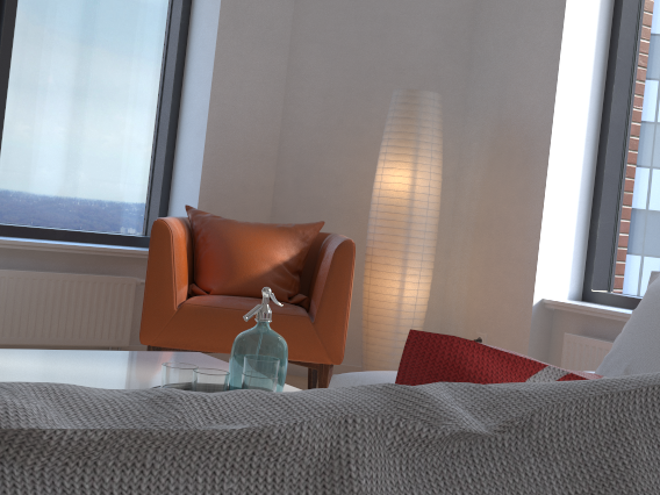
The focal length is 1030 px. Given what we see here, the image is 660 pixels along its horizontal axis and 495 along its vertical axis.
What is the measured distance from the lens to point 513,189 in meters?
5.13

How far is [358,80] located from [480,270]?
123 centimetres

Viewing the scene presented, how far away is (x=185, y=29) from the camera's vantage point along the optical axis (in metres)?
5.64

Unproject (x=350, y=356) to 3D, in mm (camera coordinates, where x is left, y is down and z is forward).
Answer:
(-110, 586, 5593)

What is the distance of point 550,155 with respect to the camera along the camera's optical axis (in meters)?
4.95

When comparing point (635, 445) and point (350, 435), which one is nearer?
point (350, 435)

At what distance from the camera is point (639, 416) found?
0.44 m

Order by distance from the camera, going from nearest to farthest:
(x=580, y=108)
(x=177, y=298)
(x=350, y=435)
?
(x=350, y=435) → (x=177, y=298) → (x=580, y=108)

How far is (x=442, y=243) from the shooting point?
5498 mm

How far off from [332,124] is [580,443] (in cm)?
523

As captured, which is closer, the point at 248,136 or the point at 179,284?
the point at 179,284

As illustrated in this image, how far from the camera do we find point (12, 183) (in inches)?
209

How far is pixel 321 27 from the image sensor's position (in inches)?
221

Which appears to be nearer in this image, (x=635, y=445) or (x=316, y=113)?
(x=635, y=445)

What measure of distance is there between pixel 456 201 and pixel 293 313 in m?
1.44

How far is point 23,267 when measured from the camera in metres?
5.07

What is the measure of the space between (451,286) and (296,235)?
104 centimetres

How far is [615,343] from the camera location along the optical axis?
312cm

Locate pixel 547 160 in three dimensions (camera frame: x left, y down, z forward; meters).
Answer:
(-1.05, -0.42, 4.95)

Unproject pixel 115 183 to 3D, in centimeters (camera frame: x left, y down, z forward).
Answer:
(117, -35, 563)

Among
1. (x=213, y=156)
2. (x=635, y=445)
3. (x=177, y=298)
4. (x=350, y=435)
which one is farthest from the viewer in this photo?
(x=213, y=156)

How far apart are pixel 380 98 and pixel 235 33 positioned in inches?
33.5

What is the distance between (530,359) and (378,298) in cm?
451
